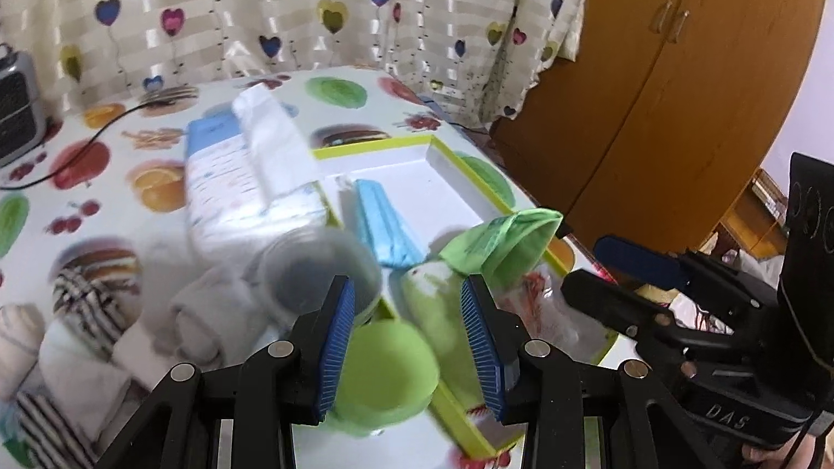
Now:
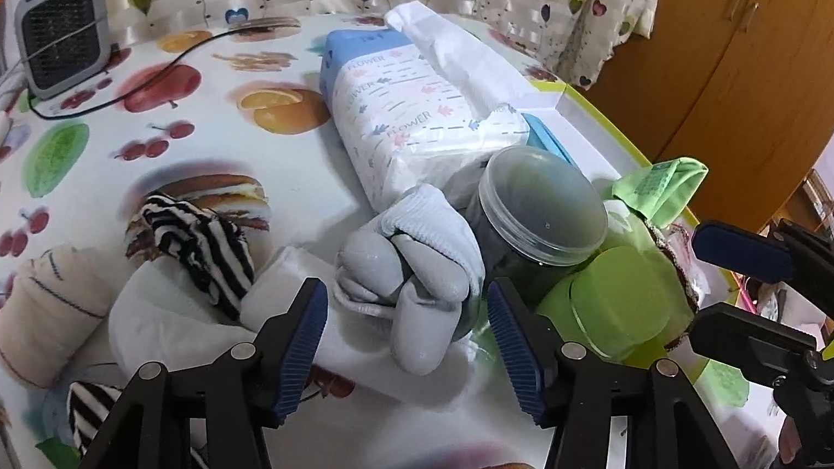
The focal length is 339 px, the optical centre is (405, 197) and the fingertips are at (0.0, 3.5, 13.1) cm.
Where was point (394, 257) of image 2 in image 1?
[174, 327]
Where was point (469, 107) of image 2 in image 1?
[259, 198]
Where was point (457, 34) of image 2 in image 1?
[275, 120]
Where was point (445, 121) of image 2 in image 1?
[236, 214]
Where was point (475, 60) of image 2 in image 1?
[273, 150]
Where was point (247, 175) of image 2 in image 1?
[130, 249]
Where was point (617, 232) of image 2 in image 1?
[428, 296]
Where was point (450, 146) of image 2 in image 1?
[243, 233]
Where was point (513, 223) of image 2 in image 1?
[274, 300]
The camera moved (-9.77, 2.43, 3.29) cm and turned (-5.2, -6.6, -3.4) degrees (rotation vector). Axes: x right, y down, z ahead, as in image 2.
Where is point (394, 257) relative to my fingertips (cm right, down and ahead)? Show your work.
In image 1: (174, 327)
Lens distortion: too large to triangulate
Estimated depth ≈ 11.2 cm
Right of the camera = (x - centre x) * depth / focal length = (394 - 405) * 11.2 / 339 = -0.4 cm
Down from the camera = (y - centre y) * depth / focal length = (257 - 197) * 11.2 / 339 = 2.0 cm
Offset = (right, down, depth) - fingertips = (-0.4, 2.0, 11.2) - (0.0, 3.5, 13.1) = (-0.4, -1.5, -1.9) cm
Between the fingers? no
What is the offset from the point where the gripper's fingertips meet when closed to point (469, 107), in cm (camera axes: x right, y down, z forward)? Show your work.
In image 1: (259, 198)
Lens distortion: too large to triangulate
Estimated depth ≈ 16.7 cm
Right of the camera ≈ 3.3 cm
Down from the camera ≈ -4.6 cm
Offset = (right, down, depth) - fingertips = (3.3, -4.6, 16.7) - (0.0, 3.5, 13.1) = (3.3, -8.1, 3.6) cm
Between the fingers? no
